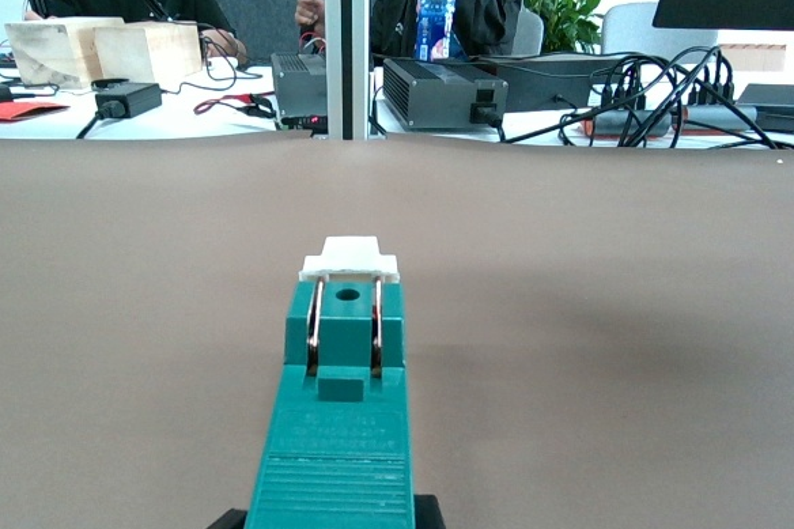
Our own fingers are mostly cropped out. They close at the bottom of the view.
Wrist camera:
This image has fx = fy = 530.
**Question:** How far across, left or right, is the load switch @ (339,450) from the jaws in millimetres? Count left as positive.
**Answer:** -4

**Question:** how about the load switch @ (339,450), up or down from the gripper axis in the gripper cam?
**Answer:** up

